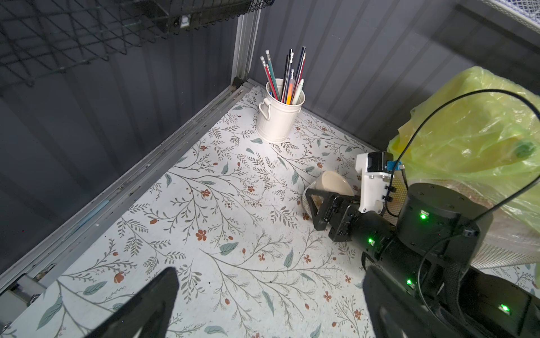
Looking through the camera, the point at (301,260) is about 0.345 m away.
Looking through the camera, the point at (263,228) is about 0.359 m away.
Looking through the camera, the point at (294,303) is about 0.304 m away.
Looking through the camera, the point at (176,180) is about 0.363 m away.
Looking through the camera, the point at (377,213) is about 0.278 m away.
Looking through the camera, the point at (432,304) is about 0.190 m away.
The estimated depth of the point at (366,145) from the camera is 0.613 m.
